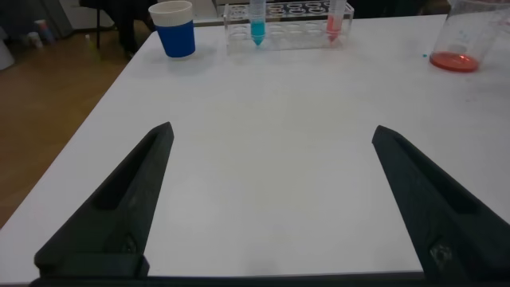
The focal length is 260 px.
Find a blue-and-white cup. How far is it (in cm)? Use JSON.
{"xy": [167, 21], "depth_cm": 44.3}
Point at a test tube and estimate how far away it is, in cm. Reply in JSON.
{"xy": [257, 36], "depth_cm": 49.5}
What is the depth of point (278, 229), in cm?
23.6
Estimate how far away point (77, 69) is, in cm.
210.4
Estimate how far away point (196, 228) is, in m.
0.241
